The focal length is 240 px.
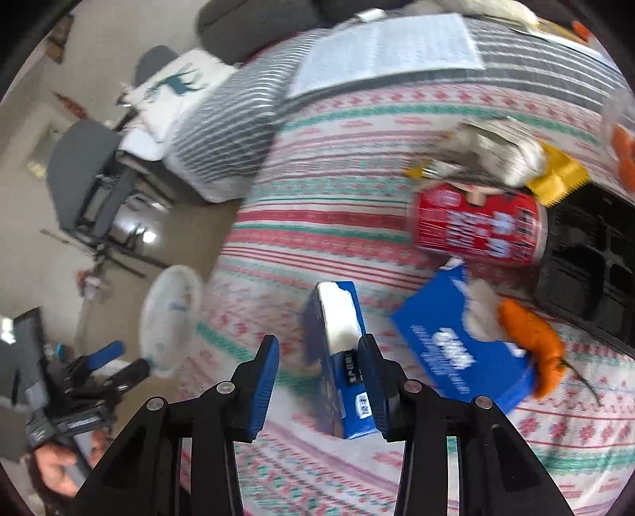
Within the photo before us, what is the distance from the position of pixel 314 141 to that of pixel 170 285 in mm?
347

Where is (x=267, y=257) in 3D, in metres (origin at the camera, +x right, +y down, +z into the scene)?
(-0.052, -0.022, 0.245)

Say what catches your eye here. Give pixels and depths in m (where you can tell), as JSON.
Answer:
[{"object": "red can", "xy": [476, 230], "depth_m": 0.116}, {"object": "black plastic tray", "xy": [595, 262]}, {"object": "blue snack box", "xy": [341, 357], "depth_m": 0.126}, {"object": "orange peel", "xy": [532, 345]}]

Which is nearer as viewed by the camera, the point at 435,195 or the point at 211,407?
the point at 211,407

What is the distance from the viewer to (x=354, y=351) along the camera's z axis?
129mm

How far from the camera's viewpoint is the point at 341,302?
0.475ft

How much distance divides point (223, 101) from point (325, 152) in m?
0.38

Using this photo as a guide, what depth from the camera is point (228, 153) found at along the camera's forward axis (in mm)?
521

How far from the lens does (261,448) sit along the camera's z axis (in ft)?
0.57

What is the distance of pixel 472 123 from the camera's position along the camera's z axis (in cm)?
14.5

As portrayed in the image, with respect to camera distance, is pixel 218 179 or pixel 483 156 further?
pixel 218 179

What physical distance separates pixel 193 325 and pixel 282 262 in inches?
6.21

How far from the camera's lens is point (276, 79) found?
0.39 m

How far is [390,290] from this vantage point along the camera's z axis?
17.4 centimetres

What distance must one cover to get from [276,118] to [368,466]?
500mm

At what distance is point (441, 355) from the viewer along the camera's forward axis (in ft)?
0.42

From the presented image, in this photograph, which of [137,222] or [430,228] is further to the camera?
[137,222]

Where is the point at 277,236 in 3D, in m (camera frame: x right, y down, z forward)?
(-0.042, -0.044, 0.248)
